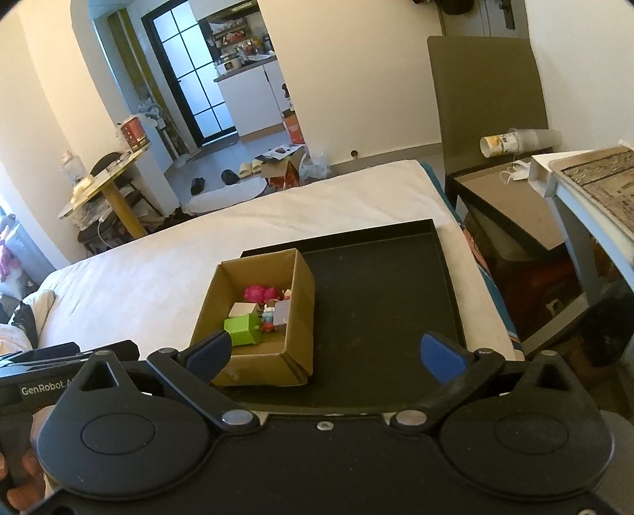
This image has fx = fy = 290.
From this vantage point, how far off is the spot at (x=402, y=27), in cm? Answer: 111.7
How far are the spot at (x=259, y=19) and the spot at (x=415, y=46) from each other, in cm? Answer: 191.8
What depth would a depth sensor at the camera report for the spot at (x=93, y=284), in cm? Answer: 79.9
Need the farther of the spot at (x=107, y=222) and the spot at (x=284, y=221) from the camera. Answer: spot at (x=107, y=222)
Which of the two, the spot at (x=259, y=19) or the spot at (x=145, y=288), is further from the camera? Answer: spot at (x=259, y=19)
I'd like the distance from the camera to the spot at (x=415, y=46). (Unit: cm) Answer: 118.4
